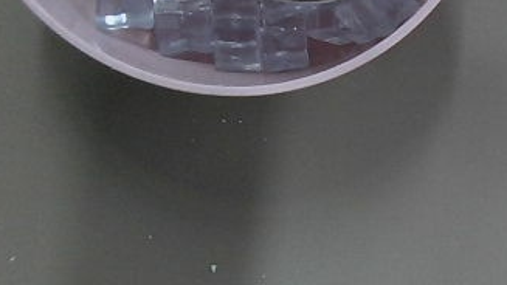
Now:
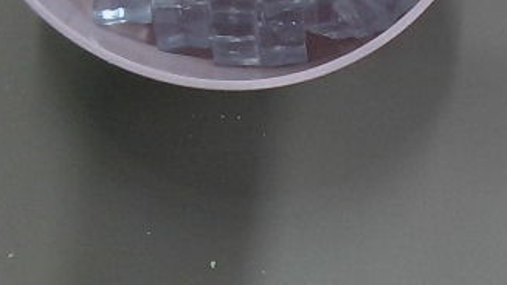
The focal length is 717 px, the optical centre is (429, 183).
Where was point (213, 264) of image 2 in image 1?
[213, 267]
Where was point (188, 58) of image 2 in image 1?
[189, 63]
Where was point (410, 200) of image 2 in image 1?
[410, 205]
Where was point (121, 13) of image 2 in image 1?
[124, 18]
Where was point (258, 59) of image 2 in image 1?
[259, 65]
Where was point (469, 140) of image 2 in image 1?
[469, 145]
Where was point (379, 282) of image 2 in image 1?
out of view
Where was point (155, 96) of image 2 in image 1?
[157, 101]
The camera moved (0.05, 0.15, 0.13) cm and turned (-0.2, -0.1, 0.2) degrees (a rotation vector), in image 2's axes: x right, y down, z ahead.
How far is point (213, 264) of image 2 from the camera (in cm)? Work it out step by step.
In image 1: (213, 267)
Lens distortion: small
Without the rotation = (213, 267) rotated by (0.2, 0.1, -0.2) degrees = (215, 265)
Shift in x = 215 - 213 = 2 px, too small to triangulate
Depth ≈ 35.9 cm
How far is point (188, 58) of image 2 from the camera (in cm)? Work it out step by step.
In image 1: (189, 63)
Lens distortion: small
Without the rotation = (189, 63) rotated by (0.2, 0.1, -0.2) degrees = (190, 61)
Shift in y = 61 - 58 = 3 px, too small to triangulate
Depth ≈ 30.7 cm
